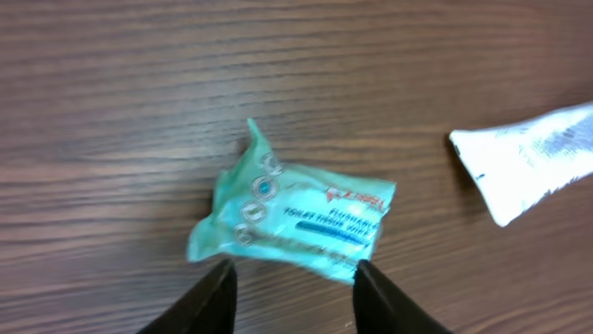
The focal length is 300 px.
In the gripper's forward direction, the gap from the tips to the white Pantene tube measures 149 mm.
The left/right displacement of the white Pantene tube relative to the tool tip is 183 mm to the right.
